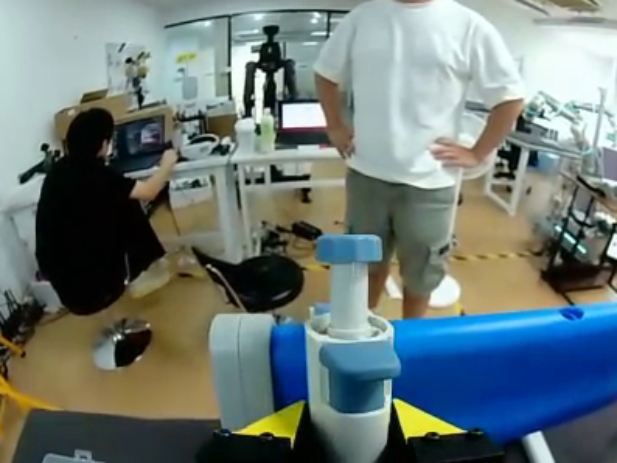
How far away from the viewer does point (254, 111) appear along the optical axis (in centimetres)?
283.9

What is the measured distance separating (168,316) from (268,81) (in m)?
2.014

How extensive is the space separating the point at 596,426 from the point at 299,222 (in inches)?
89.14

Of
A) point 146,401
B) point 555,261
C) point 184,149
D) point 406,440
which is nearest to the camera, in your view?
point 406,440

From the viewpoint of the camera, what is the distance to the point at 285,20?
4645 mm

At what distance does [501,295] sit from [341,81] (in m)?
1.504

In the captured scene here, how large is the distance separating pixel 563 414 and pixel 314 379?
137 mm

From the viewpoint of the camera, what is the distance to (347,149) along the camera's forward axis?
1067 mm

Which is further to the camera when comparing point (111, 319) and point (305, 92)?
point (305, 92)

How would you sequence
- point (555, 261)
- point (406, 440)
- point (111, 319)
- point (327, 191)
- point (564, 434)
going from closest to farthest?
1. point (406, 440)
2. point (564, 434)
3. point (111, 319)
4. point (555, 261)
5. point (327, 191)

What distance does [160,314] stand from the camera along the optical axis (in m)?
1.688

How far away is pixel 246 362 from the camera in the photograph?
10.5 cm

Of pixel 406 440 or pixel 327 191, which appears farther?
pixel 327 191

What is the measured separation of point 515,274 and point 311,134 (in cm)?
157.1

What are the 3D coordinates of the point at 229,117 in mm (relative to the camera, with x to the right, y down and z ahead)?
(-963, -1384, 3731)

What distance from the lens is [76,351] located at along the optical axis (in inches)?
56.25

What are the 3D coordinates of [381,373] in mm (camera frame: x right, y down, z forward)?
(18, 35, 75)

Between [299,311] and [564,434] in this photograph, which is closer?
[564,434]

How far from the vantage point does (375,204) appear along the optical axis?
3.397 feet

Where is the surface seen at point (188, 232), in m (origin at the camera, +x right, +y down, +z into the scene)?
(-0.960, -0.015, 2.533)

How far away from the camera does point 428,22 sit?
0.753m

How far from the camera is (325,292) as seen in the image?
5.928 feet

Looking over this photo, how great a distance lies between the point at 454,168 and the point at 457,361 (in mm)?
914
